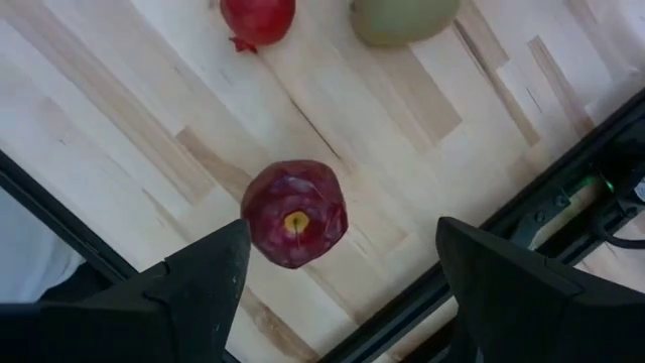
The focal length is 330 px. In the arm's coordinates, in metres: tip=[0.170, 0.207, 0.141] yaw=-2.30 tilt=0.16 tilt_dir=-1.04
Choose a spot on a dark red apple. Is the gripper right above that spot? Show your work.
Dark red apple: at (294, 212)
Spot straight below the gripper: (331, 180)
Offset right in the picture ≈ -0.021 m
Offset up in the picture ≈ -0.016 m
Picture right, in the arm's axes = (cos(yaw), sin(yaw)) = (cos(-2.30), sin(-2.30)) = (-0.666, -0.746)
Picture up, in the arm's axes = (-sin(yaw), cos(yaw)) = (0.746, -0.666)
Move = offset right × picture right + offset up × picture up = -0.021 × (-0.666, -0.746) + (-0.016) × (0.746, -0.666) = (0.002, 0.026) m
New position = tip + move = (0.170, 0.207) + (0.002, 0.026) = (0.172, 0.233) m
Length of the move = √(0.002² + 0.026²) = 0.026 m
Lined up (within 0.02 m)? 0.026 ≥ 0.02, so no
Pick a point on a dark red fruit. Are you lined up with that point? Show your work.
Dark red fruit: at (258, 19)
Spot straight below the gripper: (331, 180)
Offset right in the picture ≈ -0.042 m
Offset up in the picture ≈ 0.094 m
Picture right, in the arm's axes = (cos(yaw), sin(yaw)) = (cos(-2.30), sin(-2.30)) = (-0.666, -0.746)
Picture up, in the arm's axes = (-sin(yaw), cos(yaw)) = (0.746, -0.666)
Move = offset right × picture right + offset up × picture up = -0.042 × (-0.666, -0.746) + 0.094 × (0.746, -0.666) = (0.098, -0.031) m
New position = tip + move = (0.170, 0.207) + (0.098, -0.031) = (0.268, 0.176) m
Length of the move = √(0.098² + (-0.031)²) = 0.103 m
Lined up (within 0.02 m)? 0.103 ≥ 0.02, so no
